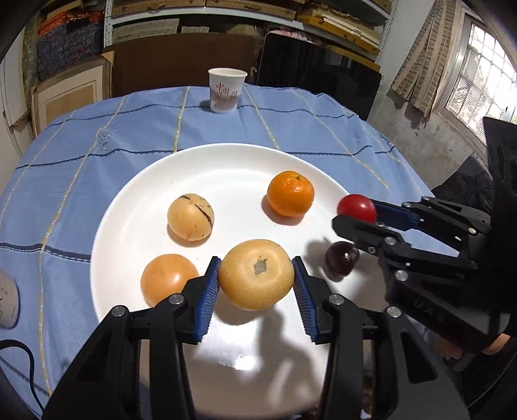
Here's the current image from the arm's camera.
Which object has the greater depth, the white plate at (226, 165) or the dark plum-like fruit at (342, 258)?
The white plate
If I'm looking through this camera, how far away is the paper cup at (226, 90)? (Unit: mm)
307 millimeters
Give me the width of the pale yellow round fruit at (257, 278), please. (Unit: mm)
42 millimeters
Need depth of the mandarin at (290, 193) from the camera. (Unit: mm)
180 millimeters
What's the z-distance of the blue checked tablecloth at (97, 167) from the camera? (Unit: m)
0.206 meters
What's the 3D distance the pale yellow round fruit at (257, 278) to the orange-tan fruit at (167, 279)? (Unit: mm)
61 millimeters
